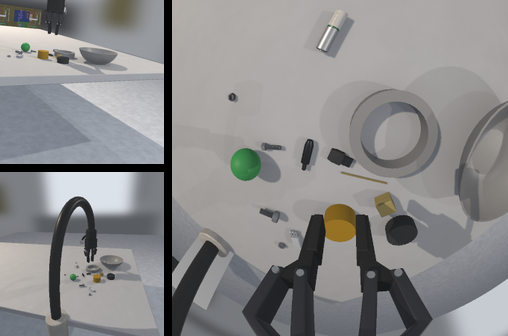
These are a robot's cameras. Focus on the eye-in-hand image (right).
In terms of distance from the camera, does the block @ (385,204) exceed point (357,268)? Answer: No.
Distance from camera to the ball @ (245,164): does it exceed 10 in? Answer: No.
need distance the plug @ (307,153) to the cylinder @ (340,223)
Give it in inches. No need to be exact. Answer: 4
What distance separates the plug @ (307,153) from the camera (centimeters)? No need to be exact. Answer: 21
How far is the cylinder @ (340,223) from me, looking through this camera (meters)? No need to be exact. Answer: 0.23
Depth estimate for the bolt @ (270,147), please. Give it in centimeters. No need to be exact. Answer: 21
